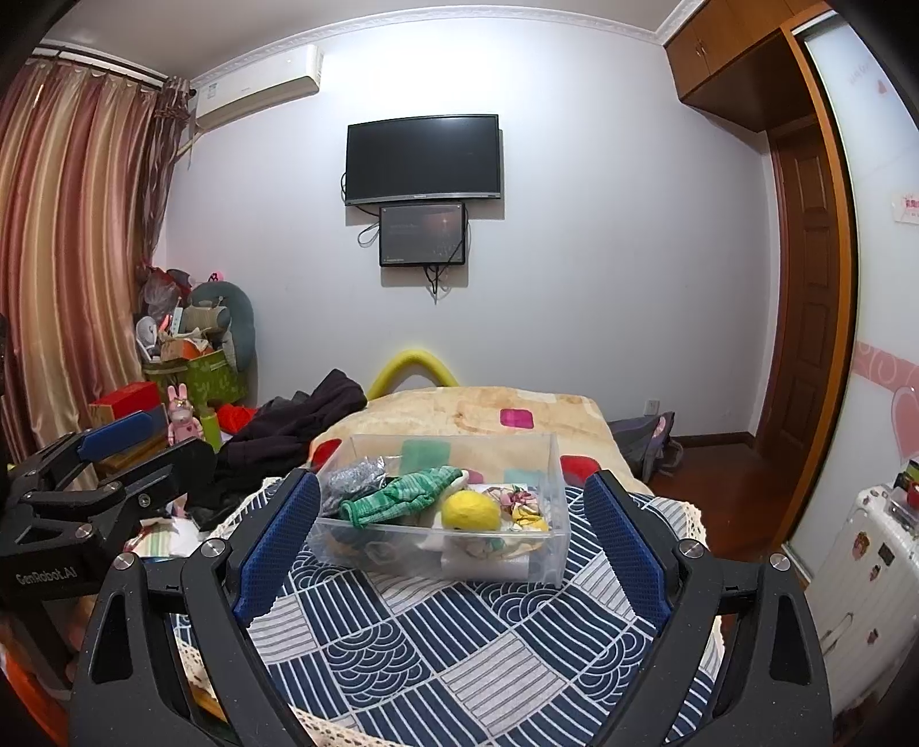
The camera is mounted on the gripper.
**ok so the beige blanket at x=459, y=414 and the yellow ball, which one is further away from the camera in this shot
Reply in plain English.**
As for the beige blanket and the yellow ball, the farther away is the beige blanket.

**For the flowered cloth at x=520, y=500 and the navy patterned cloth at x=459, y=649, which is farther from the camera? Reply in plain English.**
Measured from the camera, the farther of the flowered cloth at x=520, y=500 and the navy patterned cloth at x=459, y=649 is the flowered cloth.

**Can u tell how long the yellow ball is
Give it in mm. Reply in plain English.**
The length of the yellow ball is about 49 millimetres.

